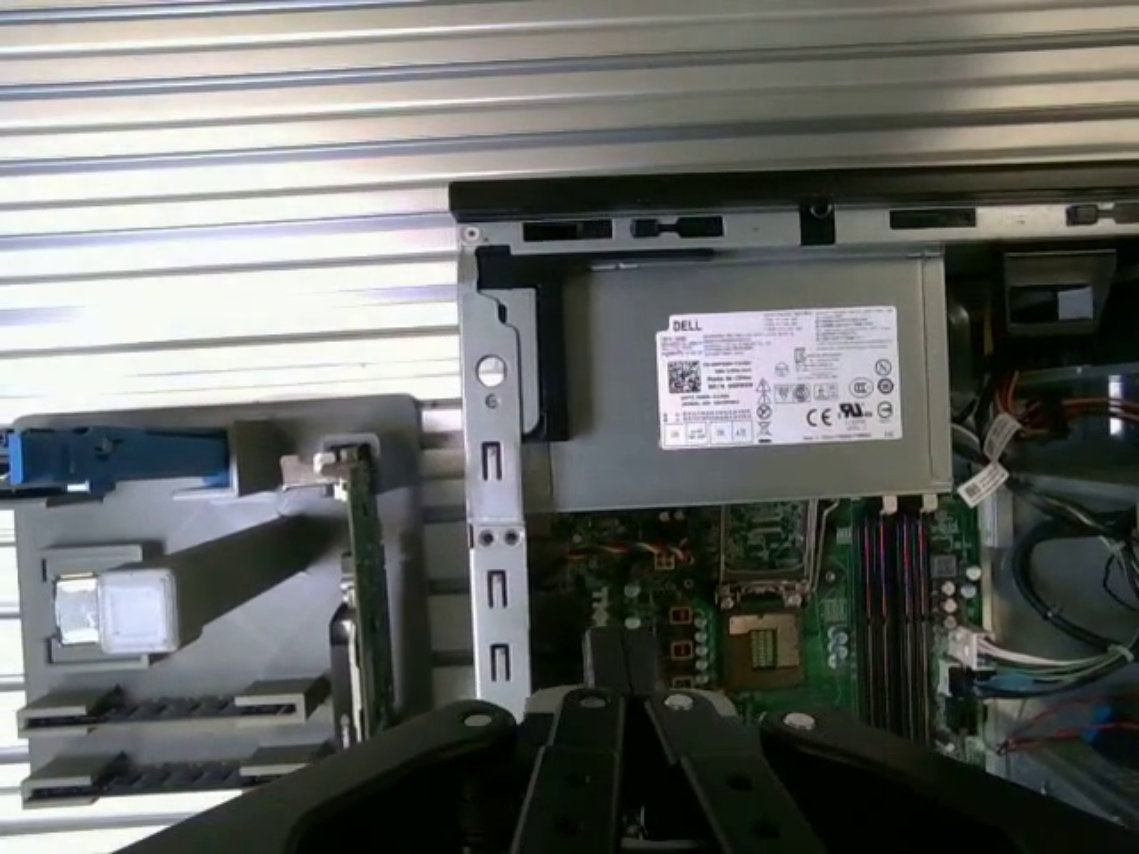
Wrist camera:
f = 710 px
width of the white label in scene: 4.2 centimeters.
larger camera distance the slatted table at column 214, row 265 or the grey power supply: The slatted table.
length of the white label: 7.7 centimeters.
